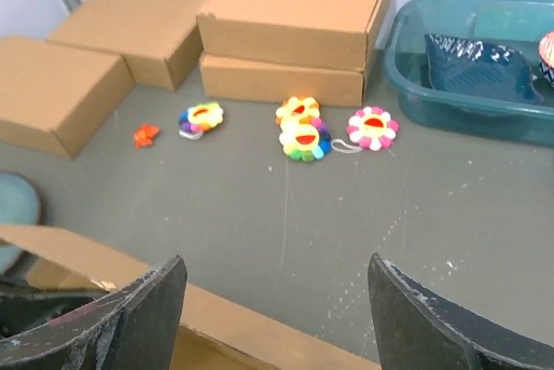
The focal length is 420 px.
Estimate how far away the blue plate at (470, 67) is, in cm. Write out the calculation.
Real span ≈ 15.3 cm
Edge pixels: (428, 61), (533, 76)
Span in pixels = √((533 − 428)² + (76 − 61)²) = 106 px
Distance = focal length × real span / span in pixels = 420 × 15.3 / 106 = 60.6 cm
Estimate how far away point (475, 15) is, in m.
0.674
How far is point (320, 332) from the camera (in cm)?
46.8
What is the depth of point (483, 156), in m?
0.581
